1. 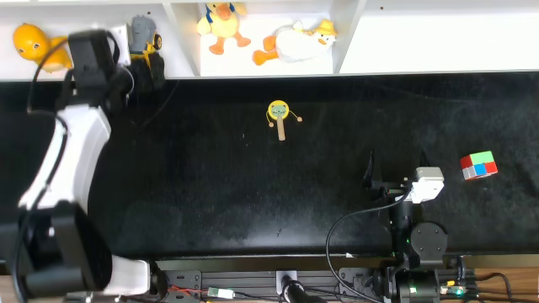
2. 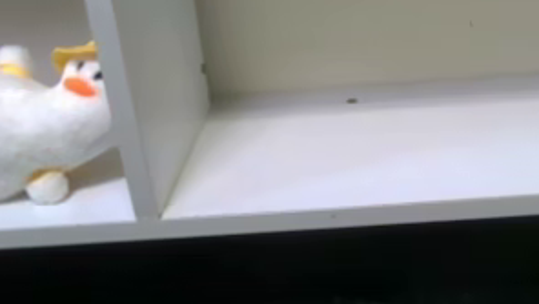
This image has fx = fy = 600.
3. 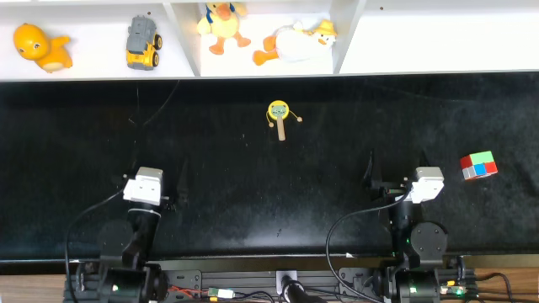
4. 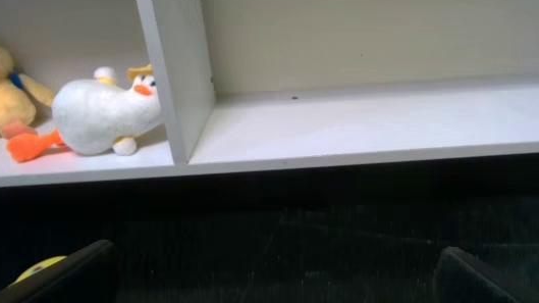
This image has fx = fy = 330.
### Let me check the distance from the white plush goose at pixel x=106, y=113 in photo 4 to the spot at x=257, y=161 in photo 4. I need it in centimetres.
approx 14.9 cm

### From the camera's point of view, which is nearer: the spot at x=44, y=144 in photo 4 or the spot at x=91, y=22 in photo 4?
It looks like the spot at x=44, y=144 in photo 4 is nearer.

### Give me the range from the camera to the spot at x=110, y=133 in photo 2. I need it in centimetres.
It's roughly 33.8 cm from the lens.

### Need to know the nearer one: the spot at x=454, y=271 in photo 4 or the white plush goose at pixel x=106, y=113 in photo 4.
The spot at x=454, y=271 in photo 4 is closest.

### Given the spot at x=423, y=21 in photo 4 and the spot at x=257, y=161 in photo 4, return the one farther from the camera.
The spot at x=423, y=21 in photo 4, it's more distant.

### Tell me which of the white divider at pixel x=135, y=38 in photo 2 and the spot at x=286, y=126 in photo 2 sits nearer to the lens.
The closer one is the white divider at pixel x=135, y=38 in photo 2.

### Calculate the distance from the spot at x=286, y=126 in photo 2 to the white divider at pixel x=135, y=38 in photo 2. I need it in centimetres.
15.0 cm or so.

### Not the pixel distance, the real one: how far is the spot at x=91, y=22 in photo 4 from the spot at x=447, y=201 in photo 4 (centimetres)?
Estimated: 47.1 cm.

